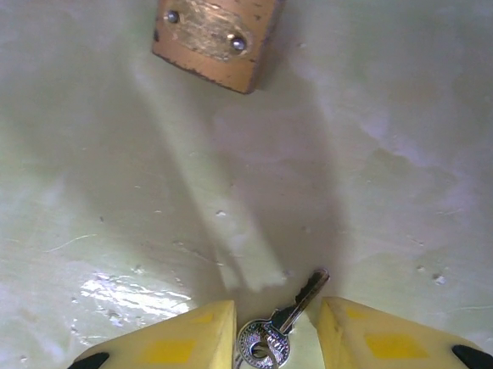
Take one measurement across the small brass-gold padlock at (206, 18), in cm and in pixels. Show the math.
Physical span ≈ 2.9 cm
Edge pixels: (158, 1), (268, 41)
Span in pixels = sqrt((268 - 158)^2 + (41 - 1)^2) = 117 px
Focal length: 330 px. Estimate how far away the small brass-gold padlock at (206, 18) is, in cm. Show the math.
Depth = focal length * physical span / span in pixels = 330 * 2.9 / 117 = 8.2 cm
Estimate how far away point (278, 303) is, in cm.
9.5
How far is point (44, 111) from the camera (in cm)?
10.1
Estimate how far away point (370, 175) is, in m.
0.094
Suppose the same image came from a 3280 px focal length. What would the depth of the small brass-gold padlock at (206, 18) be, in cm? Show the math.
Depth = focal length * physical span / span in pixels = 3280 * 2.9 / 117 = 81.3 cm
